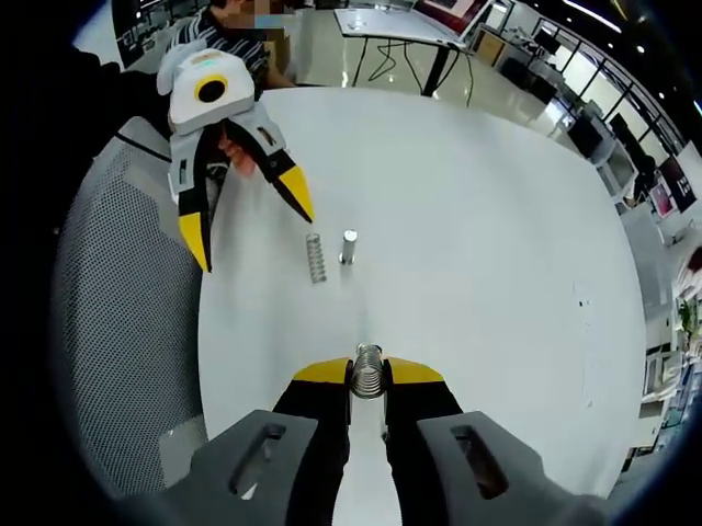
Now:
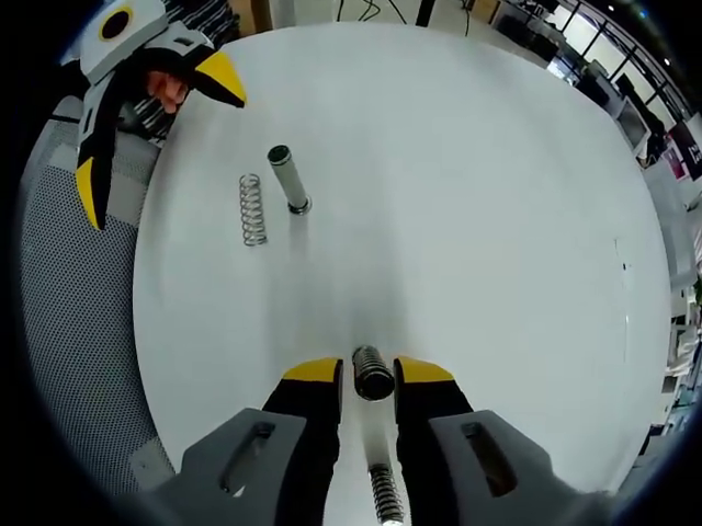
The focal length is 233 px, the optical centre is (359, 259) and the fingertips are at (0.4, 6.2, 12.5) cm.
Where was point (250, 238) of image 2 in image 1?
[315, 277]
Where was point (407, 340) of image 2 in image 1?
[409, 351]
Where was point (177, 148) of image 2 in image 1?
[241, 199]
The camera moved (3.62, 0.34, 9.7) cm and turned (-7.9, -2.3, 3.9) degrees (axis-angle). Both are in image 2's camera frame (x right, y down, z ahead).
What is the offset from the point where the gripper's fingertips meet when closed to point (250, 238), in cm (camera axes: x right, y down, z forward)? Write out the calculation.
Same point in image 1: (315, 277)
Lens distortion: too large to triangulate
Depth by eye ≈ 14.6 cm
Right of the camera ≈ -7.4 cm
Down from the camera ≈ -1.5 cm
Offset = (right, down, depth) - fingertips = (-7.4, -1.5, 14.6) - (0.4, 6.2, 12.5) = (-7.8, -7.7, 2.1) cm
Is that point where the fingertips would close? no
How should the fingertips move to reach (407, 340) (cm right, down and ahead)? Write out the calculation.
Same point in image 1: (409, 351)
Lens distortion: too large to triangulate
Depth by eye ≈ 13.5 cm
Right of the camera ≈ 2.9 cm
Down from the camera ≈ 5.0 cm
Offset = (right, down, depth) - fingertips = (2.9, 5.0, 13.5) - (0.4, 6.2, 12.5) = (2.5, -1.2, 1.0) cm
Is that point where the fingertips would close? maybe
